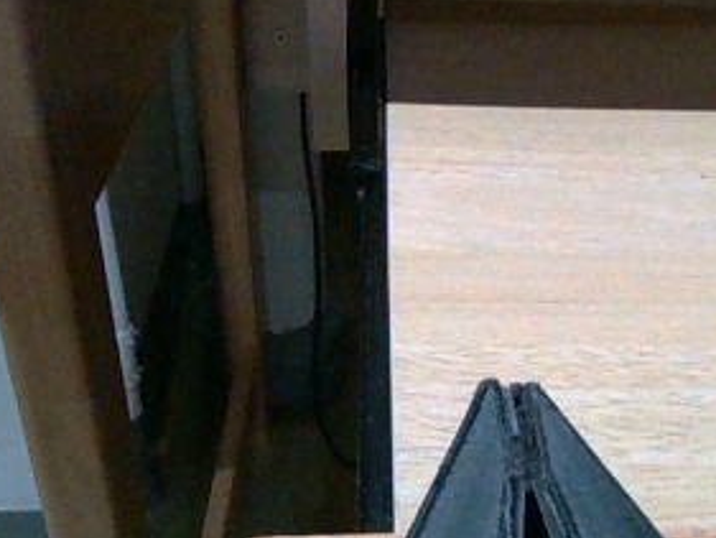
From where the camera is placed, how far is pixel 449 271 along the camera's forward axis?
25.4 cm

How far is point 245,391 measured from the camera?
3.344 feet

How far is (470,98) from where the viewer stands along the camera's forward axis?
334 mm

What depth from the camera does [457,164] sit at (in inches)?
11.78

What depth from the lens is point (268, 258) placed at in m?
1.016

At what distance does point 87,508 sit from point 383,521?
300mm

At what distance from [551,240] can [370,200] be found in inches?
2.07

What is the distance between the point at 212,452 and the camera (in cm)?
107.2

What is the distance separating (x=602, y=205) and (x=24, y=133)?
19.6 cm

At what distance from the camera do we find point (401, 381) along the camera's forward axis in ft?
0.722

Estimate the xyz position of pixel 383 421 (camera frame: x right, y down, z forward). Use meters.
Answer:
(0.006, 0.032, 0.215)

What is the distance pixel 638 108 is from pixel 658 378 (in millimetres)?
136

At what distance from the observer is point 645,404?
0.700 feet

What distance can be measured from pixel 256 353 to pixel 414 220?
30.21 inches

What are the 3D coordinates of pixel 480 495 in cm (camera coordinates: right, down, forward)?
(1.0, 1.8, 8.2)

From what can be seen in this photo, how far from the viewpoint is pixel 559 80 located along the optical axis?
1.133 ft

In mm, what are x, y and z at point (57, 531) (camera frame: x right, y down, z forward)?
(-134, 117, 470)

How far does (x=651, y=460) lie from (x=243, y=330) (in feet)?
2.710
